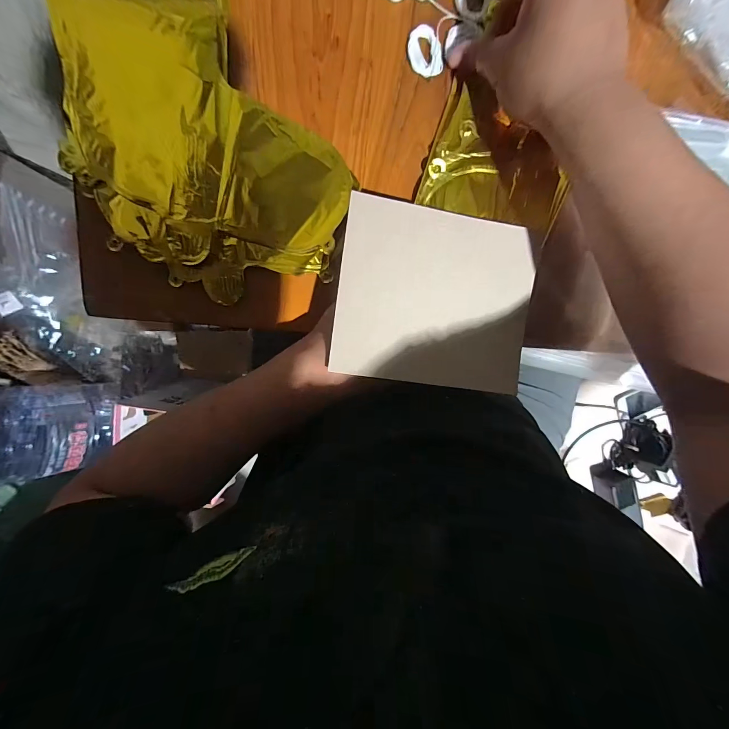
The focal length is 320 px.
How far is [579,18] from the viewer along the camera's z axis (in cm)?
22.1

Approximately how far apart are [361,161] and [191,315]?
0.234 metres

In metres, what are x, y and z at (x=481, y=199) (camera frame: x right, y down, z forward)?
(0.116, -0.163, 0.322)

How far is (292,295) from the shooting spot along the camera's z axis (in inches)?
13.32

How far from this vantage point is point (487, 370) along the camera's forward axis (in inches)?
12.82

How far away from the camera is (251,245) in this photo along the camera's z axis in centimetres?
32.3

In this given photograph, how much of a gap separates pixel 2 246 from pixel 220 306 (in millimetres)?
851

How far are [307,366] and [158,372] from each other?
0.938 meters

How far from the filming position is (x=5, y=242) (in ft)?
2.523

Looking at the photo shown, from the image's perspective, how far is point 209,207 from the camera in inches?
12.08

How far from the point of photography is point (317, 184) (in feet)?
1.037

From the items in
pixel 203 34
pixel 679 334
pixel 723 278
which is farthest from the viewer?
pixel 203 34

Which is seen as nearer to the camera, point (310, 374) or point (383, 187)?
point (310, 374)

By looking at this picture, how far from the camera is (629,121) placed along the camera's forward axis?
217mm

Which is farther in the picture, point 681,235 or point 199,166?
point 199,166

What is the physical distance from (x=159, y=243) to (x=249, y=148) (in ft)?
0.410

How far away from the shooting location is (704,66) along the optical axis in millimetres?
302

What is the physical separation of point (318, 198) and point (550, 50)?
0.674 feet

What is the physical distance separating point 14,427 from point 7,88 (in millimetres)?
688

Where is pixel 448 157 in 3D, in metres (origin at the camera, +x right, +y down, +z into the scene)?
(0.080, -0.198, 0.311)

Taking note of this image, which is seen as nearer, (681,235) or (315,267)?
(681,235)

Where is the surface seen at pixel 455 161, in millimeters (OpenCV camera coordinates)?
(88, -194, 311)

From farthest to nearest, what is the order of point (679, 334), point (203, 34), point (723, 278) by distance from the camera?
point (203, 34)
point (679, 334)
point (723, 278)
